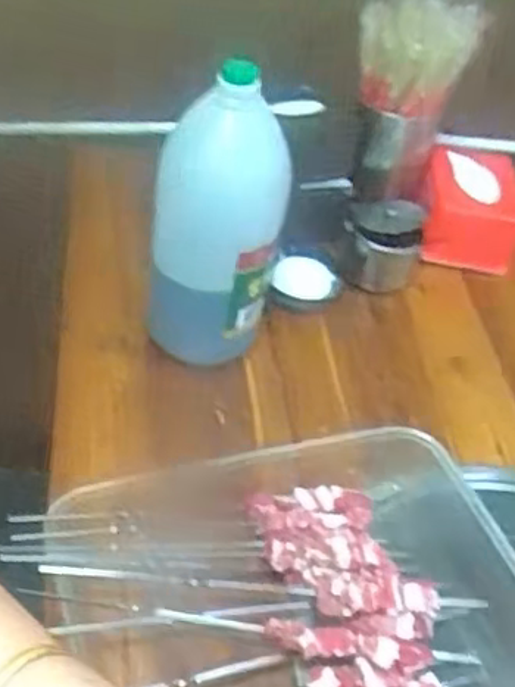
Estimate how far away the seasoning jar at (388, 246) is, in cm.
90.2
